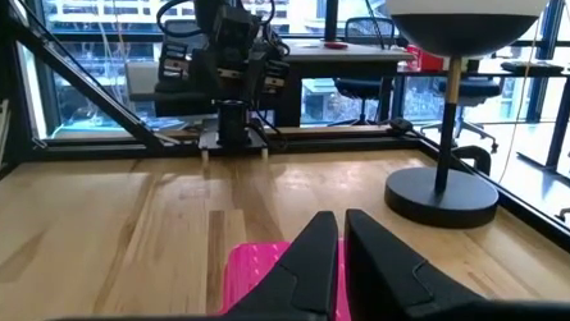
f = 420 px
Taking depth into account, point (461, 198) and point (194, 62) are 15.7 in apart.
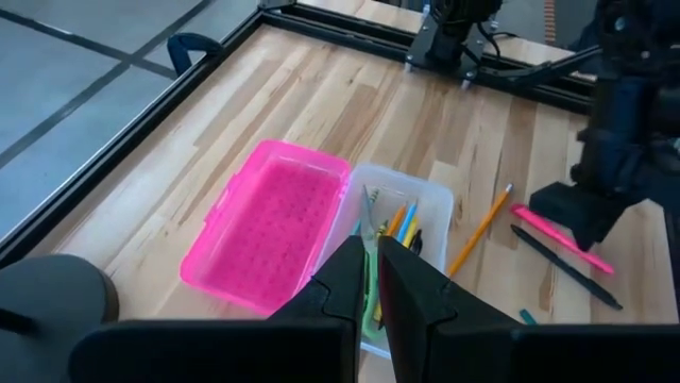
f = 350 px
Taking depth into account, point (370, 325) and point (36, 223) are 16.1 in apart.
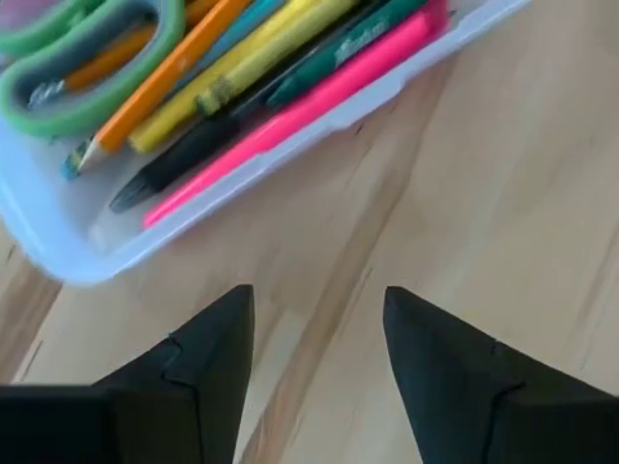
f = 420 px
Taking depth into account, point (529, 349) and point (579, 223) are 2.2 in apart.
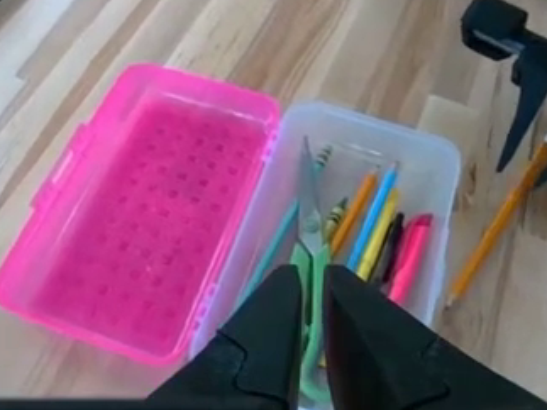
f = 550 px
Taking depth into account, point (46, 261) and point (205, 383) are 13.9 in apart.
